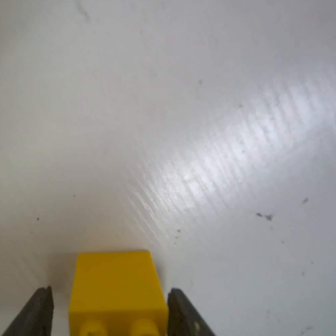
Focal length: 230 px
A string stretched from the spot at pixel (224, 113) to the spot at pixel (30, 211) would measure 3 inches.
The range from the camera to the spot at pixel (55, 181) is 3 inches.
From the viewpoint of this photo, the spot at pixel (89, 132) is 3 inches away.
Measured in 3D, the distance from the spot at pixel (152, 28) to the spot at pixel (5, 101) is 2 inches.
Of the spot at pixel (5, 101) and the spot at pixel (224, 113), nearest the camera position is the spot at pixel (5, 101).
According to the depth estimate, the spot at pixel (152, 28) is 3 inches from the camera.
